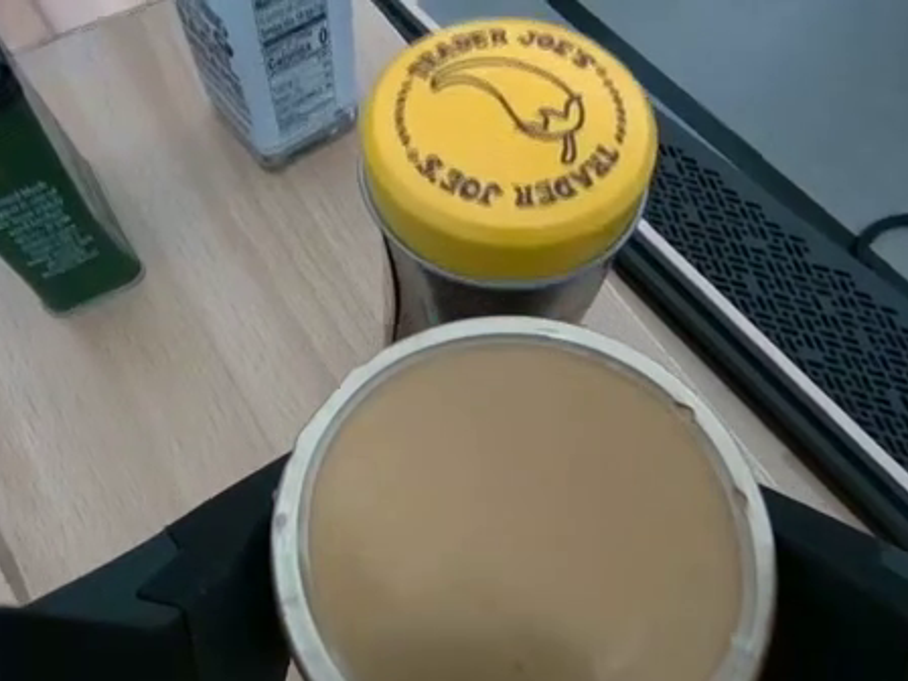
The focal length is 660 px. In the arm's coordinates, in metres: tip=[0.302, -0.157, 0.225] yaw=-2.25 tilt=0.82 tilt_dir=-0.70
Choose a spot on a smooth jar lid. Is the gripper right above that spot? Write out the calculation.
Smooth jar lid: pixel (521, 521)
Where the gripper would land: (504, 480)
Gap right in the picture ≈ -0.001 m
Gap up in the picture ≈ -0.013 m
Picture right, in the arm's axes = (cos(yaw), sin(yaw)) = (cos(-2.25), sin(-2.25)) = (-0.628, -0.778)
Picture up, in the arm's axes = (-sin(yaw), cos(yaw)) = (0.778, -0.628)
Move = gap right × picture right + gap up × picture up = -0.001 × (-0.628, -0.778) + (-0.013) × (0.778, -0.628) = (-0.009, 0.009) m
Target = tip + move = (0.302, -0.157) + (-0.009, 0.009) = (0.293, -0.148) m
Length of the move = √((-0.009)² + 0.009²) = 0.013 m
Lined up (within 0.02 m)? 0.013 < 0.02, so yes
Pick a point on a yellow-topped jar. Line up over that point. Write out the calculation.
Yellow-topped jar: pixel (507, 124)
Where the gripper would land: (504, 480)
Gap right in the picture ≈ -0.001 m
Gap up in the picture ≈ 0.047 m
Picture right, in the arm's axes = (cos(yaw), sin(yaw)) = (cos(-2.25), sin(-2.25)) = (-0.628, -0.778)
Picture up, in the arm's axes = (-sin(yaw), cos(yaw)) = (0.778, -0.628)
Move = gap right × picture right + gap up × picture up = -0.001 × (-0.628, -0.778) + 0.047 × (0.778, -0.628) = (0.037, -0.029) m
Target = tip + move = (0.302, -0.157) + (0.037, -0.029) = (0.339, -0.186) m
Length of the move = √(0.037² + (-0.029)²) = 0.047 m
Lined up before the move (within 0.02 m)? 0.047 ≥ 0.02, so no
